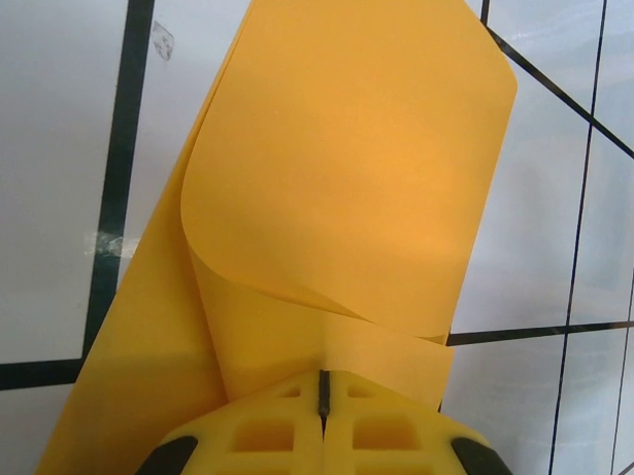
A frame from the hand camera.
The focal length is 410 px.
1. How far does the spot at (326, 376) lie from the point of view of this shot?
approx. 0.086m
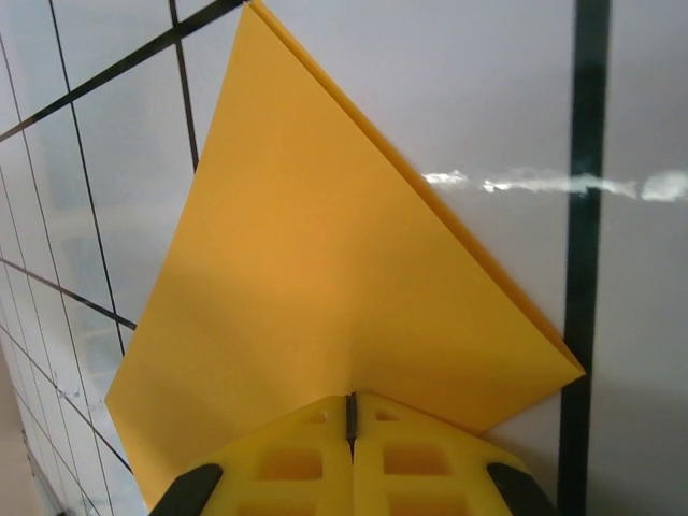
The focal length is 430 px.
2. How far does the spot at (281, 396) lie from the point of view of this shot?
approx. 0.114m
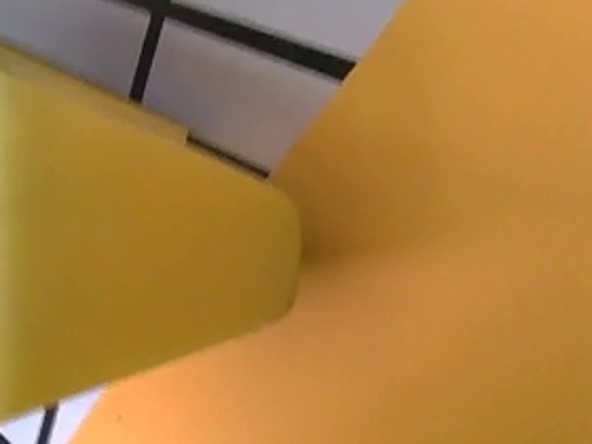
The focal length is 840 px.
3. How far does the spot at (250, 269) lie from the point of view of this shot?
approx. 0.096m
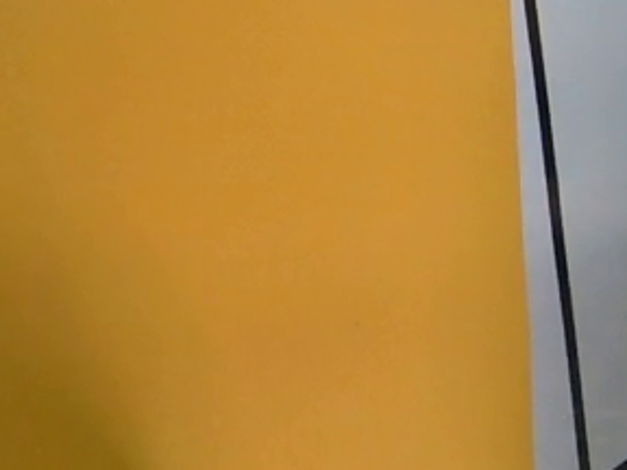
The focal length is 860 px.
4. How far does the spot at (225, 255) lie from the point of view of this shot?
approx. 0.104m
